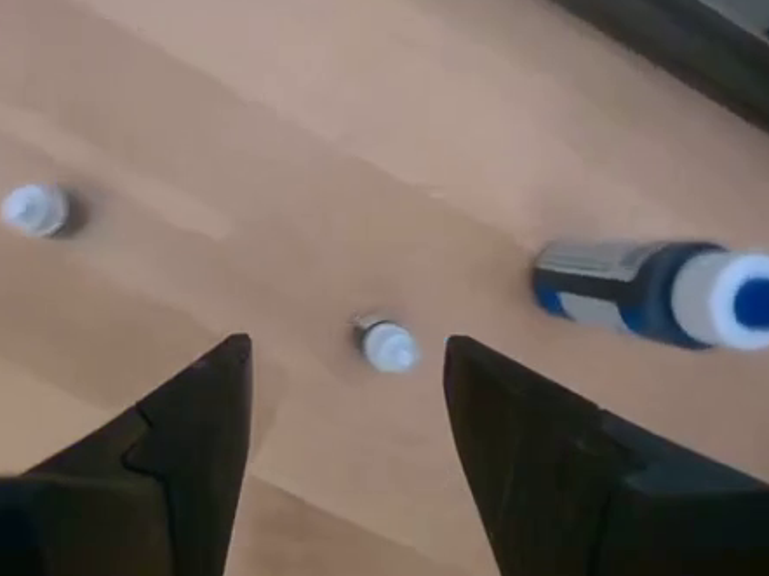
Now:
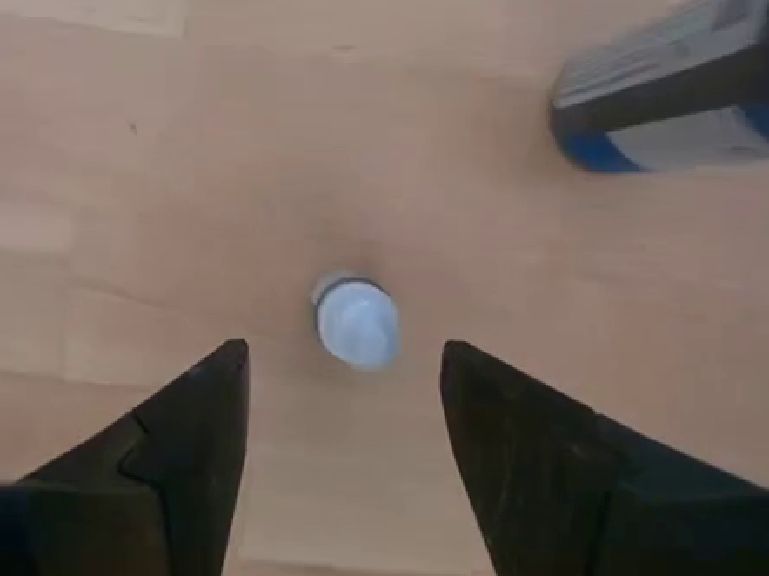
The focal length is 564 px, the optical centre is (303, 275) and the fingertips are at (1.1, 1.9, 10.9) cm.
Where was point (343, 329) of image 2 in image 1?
[385, 346]
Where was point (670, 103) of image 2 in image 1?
[591, 290]
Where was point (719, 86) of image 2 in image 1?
[613, 292]
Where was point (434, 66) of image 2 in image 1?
[476, 217]
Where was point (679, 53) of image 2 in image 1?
[603, 268]
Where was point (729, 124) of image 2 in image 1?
[614, 312]
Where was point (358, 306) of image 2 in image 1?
[398, 336]
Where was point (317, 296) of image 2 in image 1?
[368, 325]
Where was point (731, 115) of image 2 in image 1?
[615, 308]
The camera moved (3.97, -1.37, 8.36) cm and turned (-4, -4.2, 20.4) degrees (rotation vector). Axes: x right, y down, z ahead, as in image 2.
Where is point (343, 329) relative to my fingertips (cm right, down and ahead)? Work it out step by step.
Same point in image 1: (385, 346)
Lens distortion: small
Corrected for the turn = (385, 346) rotated by (4, 4.2, -20.4) degrees = (439, 267)
Disparity in x = 439 − 343 = 96 px
Pixels from centre = 439 − 303 = 136 px
Depth = (focal length × move right − pixels from centre × move ahead) / disparity = (564 × 3.97 − 136 × 8.36) / 96 = (2239.08 − 1136.96) / 96 = 1102.12 / 96 = 11.5 cm
Right of the camera = (x − centre x) × depth / focal length = (343 − 303) × 11.5 / 564 = 0.8 cm
Down from the camera = (y − centre y) × depth / focal length = (329 − 275) × 11.5 / 564 = 1.1 cm
Offset = (right, down, depth) − fingertips = (0.8, 1.1, 11.5) − (1.1, 1.9, 10.9) = (-0.3, -0.8, 0.6) cm
If I closed now, would that point be between the fingertips? maybe
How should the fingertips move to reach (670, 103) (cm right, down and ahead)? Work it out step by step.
Same point in image 1: (591, 290)
Lens distortion: small
Corrected for the turn = (591, 290) rotated by (4, 4.2, -20.4) degrees = (626, 137)
Disparity in x = 626 − 670 = -44 px
Pixels from centre = 626 − 303 = 323 px
Depth = (focal length × move right − pixels from centre × move ahead) / disparity = (564 × 3.97 − 323 × 8.36) / (-44) = (2239.08 − 2700.28) / (-44) = -461.2 / (-44) = 10.5 cm
Right of the camera = (x − centre x) × depth / focal length = (670 − 303) × 10.5 / 564 = 6.8 cm
Down from the camera = (y − centre y) × depth / focal length = (103 − 275) × 10.5 / 564 = -3.2 cm
Offset = (right, down, depth) − fingertips = (6.8, -3.2, 10.5) − (1.1, 1.9, 10.9) = (5.7, -5.1, -0.4) cm
If I closed now, would that point be between the fingertips? no
